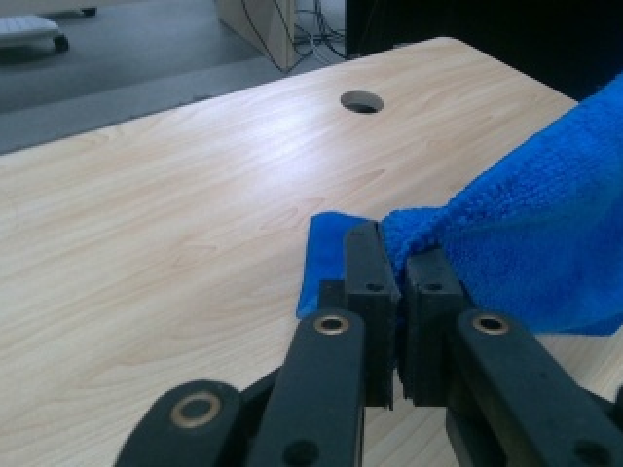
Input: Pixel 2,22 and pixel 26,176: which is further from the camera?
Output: pixel 2,22
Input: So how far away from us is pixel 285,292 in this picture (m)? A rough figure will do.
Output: 0.3
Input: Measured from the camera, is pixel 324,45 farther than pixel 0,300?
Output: Yes.
